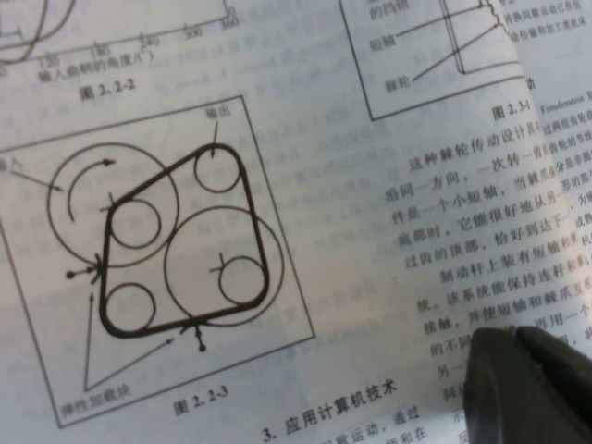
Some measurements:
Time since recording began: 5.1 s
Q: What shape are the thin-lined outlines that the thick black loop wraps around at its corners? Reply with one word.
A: Circular
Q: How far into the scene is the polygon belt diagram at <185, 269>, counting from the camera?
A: 10.6 cm
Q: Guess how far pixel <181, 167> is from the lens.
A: 10.7 cm
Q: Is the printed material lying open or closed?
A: Open
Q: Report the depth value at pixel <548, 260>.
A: 11.8 cm
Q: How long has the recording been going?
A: 5.1 seconds
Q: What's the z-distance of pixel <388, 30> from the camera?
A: 11.6 cm
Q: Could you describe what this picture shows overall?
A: It is a close-up of a printed page with Chinese text and black line diagrams of mechanical parts. One framed drawing shows several circles with a thick line looped around some of them. A dark, blurry object pokes in at the lower right corner.
